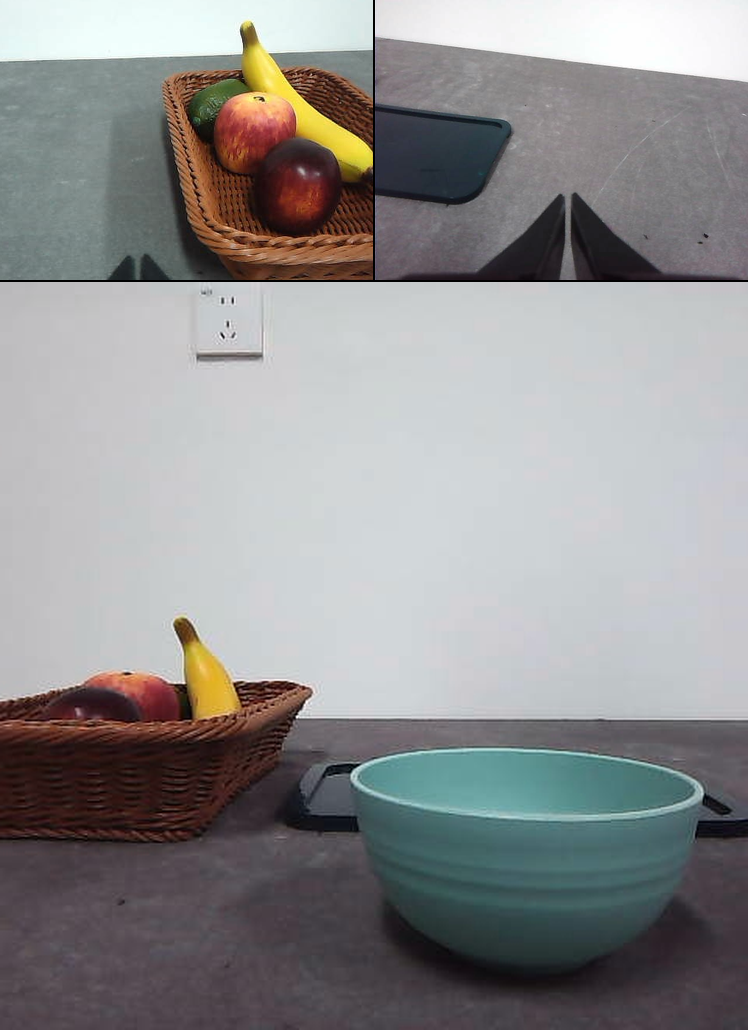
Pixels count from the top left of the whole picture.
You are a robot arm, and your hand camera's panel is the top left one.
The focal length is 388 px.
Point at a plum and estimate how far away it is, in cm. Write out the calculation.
Position in the image: (297, 184)
Opposite edges: (275, 230), (318, 144)
Size in pixels = sqrt((318 - 275)**2 + (230 - 144)**2) = 96 px
Actual size ~ 7.0 cm
Depth = focal length * actual size / size in pixels = 388 * 7.0 / 96 = 28.3 cm
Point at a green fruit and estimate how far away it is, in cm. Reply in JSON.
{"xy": [213, 104], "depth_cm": 38.6}
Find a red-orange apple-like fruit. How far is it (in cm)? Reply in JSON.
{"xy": [253, 130], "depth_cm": 32.3}
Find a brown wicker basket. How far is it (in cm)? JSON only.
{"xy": [235, 234], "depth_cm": 21.8}
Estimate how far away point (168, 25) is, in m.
0.69
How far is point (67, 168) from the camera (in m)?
0.40
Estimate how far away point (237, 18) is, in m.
0.69
